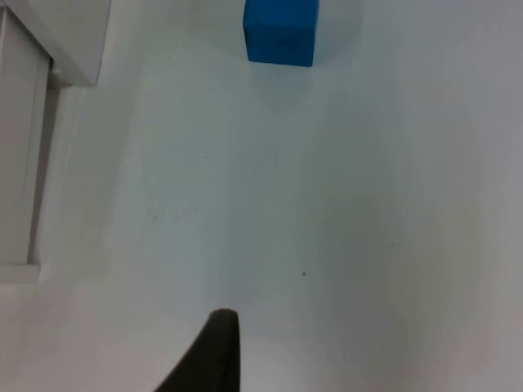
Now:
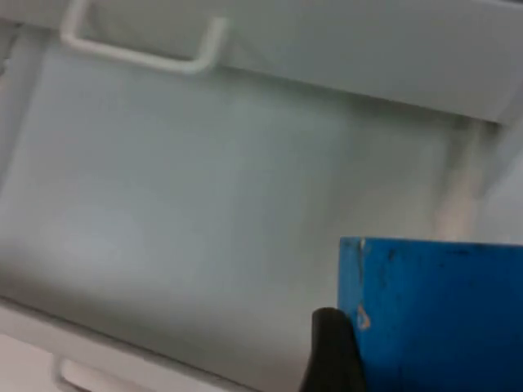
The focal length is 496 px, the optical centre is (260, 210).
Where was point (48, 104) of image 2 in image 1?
out of view
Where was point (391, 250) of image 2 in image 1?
moved
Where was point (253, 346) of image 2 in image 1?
out of view
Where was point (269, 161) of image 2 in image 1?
out of view
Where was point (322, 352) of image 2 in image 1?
on the gripper
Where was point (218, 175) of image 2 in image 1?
out of view
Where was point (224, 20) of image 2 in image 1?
out of view
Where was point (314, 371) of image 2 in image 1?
on the gripper
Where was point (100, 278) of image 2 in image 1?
out of view
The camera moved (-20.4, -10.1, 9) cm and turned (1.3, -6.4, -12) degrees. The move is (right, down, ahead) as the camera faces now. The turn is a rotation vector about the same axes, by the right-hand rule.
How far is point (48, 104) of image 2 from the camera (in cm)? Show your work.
Same point in image 1: out of view, so can't triangulate
Depth by eye ≈ 35.1 cm
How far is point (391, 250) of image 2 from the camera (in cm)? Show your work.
Same point in image 1: it moved, so can't triangulate
Depth by eye ≈ 10.2 cm
